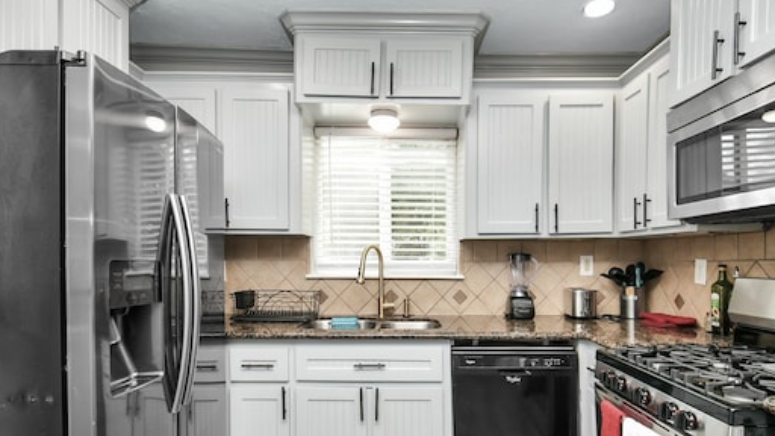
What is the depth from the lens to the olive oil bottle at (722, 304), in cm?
227.1
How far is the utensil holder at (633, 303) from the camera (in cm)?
289.9
